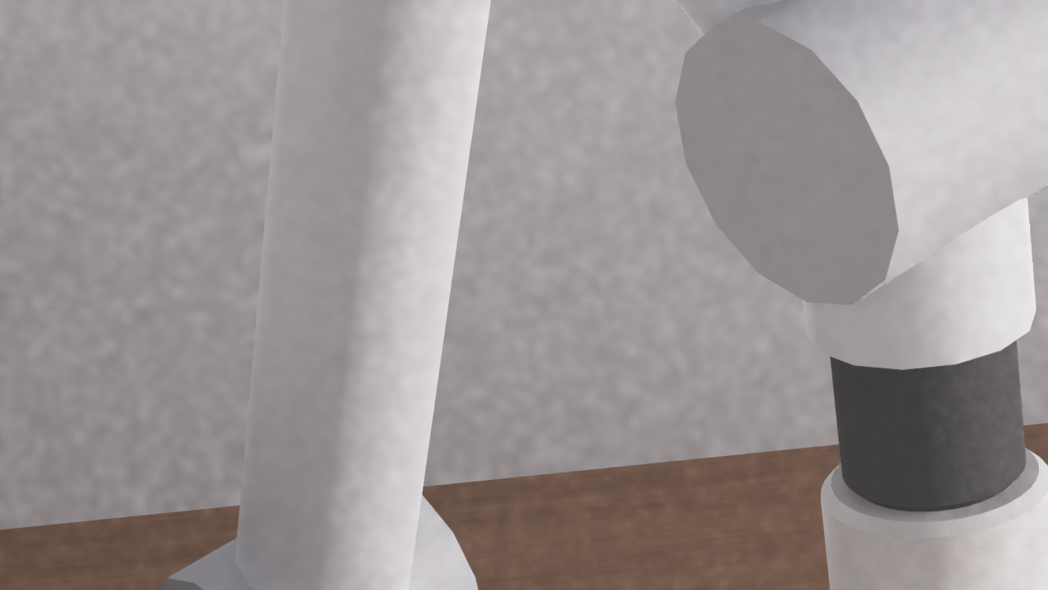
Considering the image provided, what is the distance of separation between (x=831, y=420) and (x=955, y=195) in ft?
2.550

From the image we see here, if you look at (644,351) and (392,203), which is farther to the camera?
(644,351)

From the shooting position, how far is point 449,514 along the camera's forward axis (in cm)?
180.3

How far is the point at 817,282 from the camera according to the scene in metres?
1.083

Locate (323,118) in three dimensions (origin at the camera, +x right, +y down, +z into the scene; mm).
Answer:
(-65, -57, 1239)

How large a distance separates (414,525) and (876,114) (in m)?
0.418

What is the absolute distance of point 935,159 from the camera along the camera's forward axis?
41.24 inches

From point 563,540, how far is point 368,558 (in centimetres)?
40.0

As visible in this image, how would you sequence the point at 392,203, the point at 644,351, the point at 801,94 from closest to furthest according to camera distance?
the point at 801,94 → the point at 392,203 → the point at 644,351

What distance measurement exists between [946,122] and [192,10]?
65.3 cm

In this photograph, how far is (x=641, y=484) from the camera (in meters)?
1.818

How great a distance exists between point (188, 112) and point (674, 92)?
216mm

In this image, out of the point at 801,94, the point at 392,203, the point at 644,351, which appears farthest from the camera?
the point at 644,351

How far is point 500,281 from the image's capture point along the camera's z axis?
5.750ft

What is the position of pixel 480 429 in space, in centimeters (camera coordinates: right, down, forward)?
(-2.1, 6.3, 180.3)

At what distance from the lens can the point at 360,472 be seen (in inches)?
53.41

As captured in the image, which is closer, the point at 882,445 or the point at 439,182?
the point at 882,445

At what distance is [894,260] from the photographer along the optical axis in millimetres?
1055

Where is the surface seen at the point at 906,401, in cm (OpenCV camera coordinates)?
(11.0, 3.1, 110.4)

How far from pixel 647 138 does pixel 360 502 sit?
0.393 meters

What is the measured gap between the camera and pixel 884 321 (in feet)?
3.574

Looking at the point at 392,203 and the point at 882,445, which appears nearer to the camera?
the point at 882,445

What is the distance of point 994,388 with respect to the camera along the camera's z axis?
1.109m
